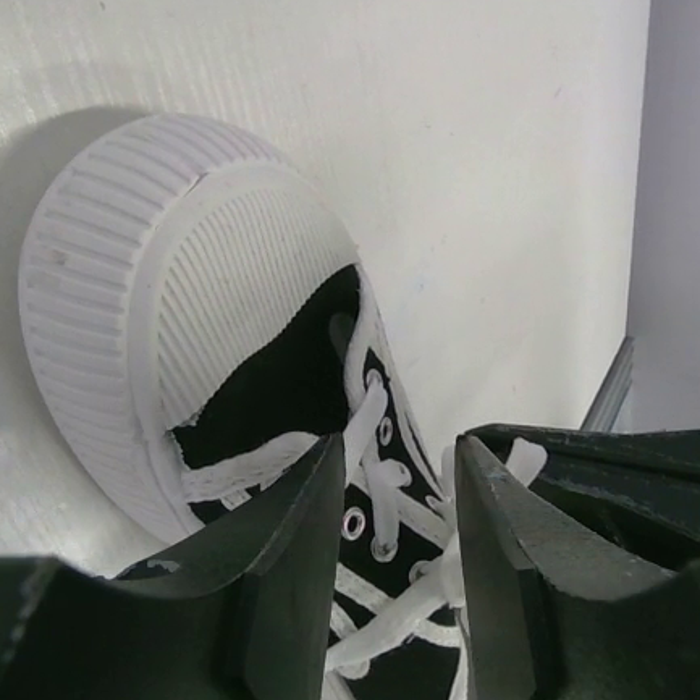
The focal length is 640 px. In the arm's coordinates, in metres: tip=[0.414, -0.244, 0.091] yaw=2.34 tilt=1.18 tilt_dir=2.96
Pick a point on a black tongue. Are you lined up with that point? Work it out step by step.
Black tongue: pixel (288, 390)
Spot straight below the gripper: (309, 430)
Offset right in the image: about -0.003 m
Offset up in the image: about 0.011 m
Image right, in the arm's axes = (cos(yaw), sin(yaw)) = (cos(2.34), sin(2.34)) = (-0.696, 0.718)
Image up, in the arm's axes = (-sin(yaw), cos(yaw)) = (-0.718, -0.696)
Move = offset right * image right + offset up * image up = -0.003 * (-0.696, 0.718) + 0.011 * (-0.718, -0.696) = (-0.006, -0.010) m
New position = tip + move = (0.414, -0.244) + (-0.006, -0.010) = (0.408, -0.254) m
Length of the move = sqrt((-0.006)^2 + (-0.010)^2) = 0.012 m
Lined up (within 0.02 m)? 0.012 < 0.02, so yes
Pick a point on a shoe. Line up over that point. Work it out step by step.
Shoe: pixel (204, 338)
Spot straight below the gripper: (309, 430)
Offset right in the image: about -0.027 m
Offset up in the image: about 0.029 m
Image right, in the arm's axes = (cos(yaw), sin(yaw)) = (cos(2.34), sin(2.34)) = (-0.696, 0.718)
Image up, in the arm's axes = (-sin(yaw), cos(yaw)) = (-0.718, -0.696)
Move = offset right * image right + offset up * image up = -0.027 * (-0.696, 0.718) + 0.029 * (-0.718, -0.696) = (-0.002, -0.040) m
New position = tip + move = (0.414, -0.244) + (-0.002, -0.040) = (0.412, -0.284) m
Length of the move = sqrt((-0.002)^2 + (-0.040)^2) = 0.040 m
Lined up to begin with (within 0.02 m)? 0.040 >= 0.02, so no
